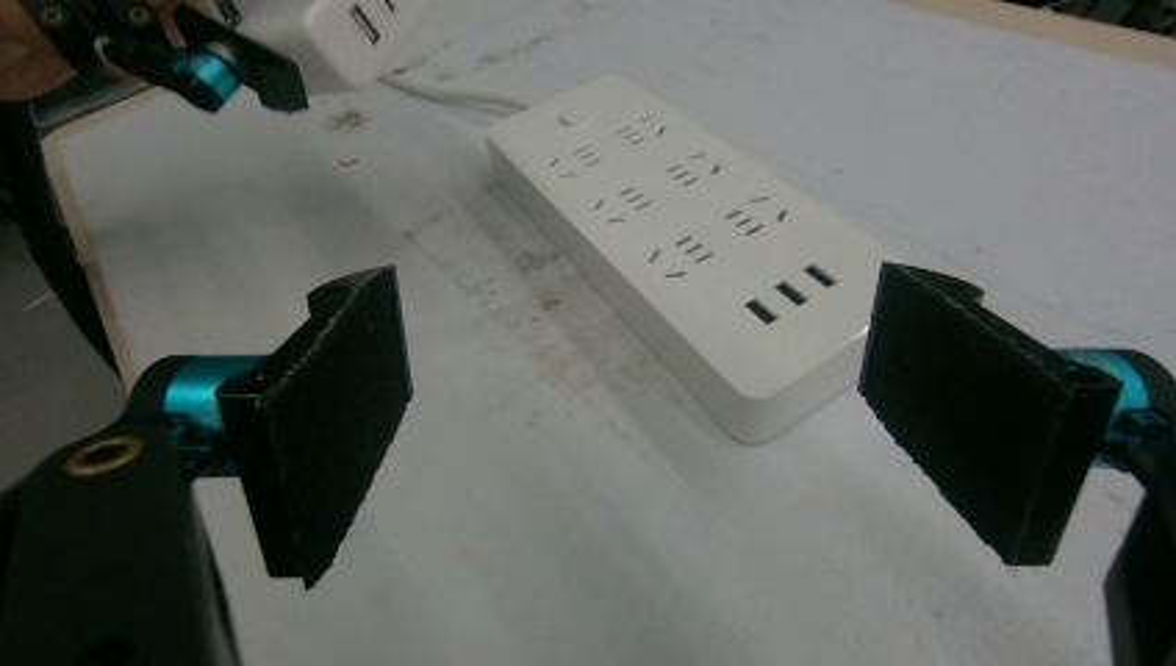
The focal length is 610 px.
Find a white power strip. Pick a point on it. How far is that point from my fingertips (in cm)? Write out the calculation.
Where the fingertips would meet: at (635, 367), depth ≈ 11.2 cm
White power strip: at (728, 267), depth ≈ 23.0 cm
Ahead = object depth - fingertip depth = 23.0 - 11.2 = 11.8 cm
Right of the fingertips ≈ 4.5 cm
Down from the fingertips ≈ -3.1 cm
Distance = √(ahead² + right² + down²) = √(11.8² + 4.5² + (-3.1)²) = 13.0 cm
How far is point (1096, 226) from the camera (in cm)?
25.7
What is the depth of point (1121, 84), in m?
0.317
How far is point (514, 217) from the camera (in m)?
0.315
